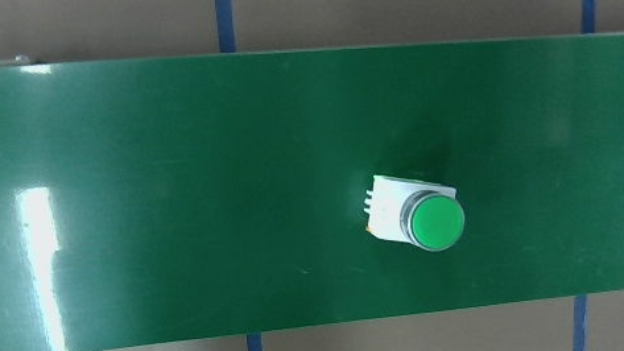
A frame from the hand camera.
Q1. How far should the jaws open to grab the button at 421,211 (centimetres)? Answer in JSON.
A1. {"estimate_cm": 2.7}

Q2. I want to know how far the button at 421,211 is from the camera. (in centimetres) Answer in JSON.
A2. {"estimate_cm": 29.9}

